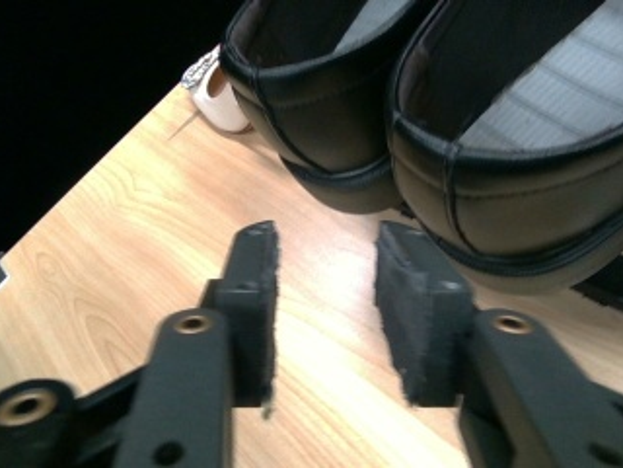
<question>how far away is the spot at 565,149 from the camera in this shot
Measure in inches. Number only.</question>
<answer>4.4</answer>
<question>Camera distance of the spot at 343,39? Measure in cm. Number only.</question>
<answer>21.0</answer>
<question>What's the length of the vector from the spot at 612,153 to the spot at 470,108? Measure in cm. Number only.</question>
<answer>6.6</answer>
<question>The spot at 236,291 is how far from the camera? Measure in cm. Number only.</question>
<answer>7.3</answer>
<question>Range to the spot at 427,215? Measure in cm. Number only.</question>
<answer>14.2</answer>
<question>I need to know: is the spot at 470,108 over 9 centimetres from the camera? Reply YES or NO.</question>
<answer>YES</answer>
